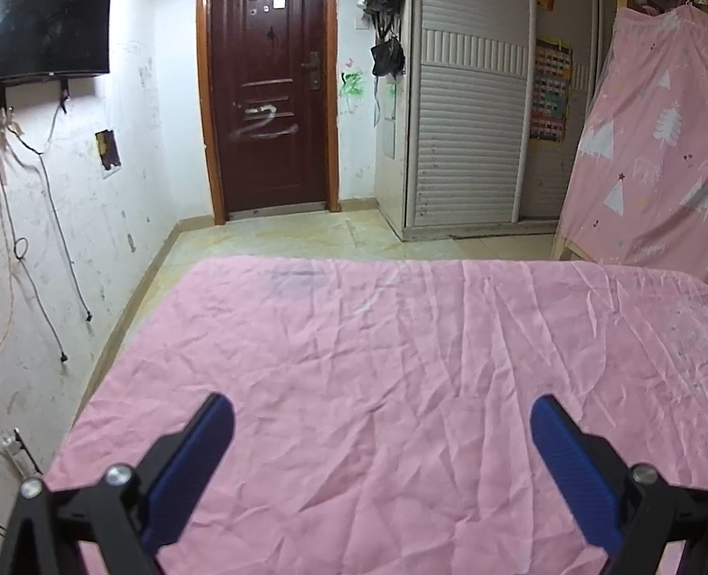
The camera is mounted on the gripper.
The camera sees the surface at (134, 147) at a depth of 63.5 inches.
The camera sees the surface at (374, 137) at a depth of 91.3 inches.
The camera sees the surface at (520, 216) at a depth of 86.4 inches.
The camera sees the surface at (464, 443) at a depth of 6.6 inches.
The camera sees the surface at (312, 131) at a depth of 89.7 inches.
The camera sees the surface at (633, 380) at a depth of 7.4 inches.
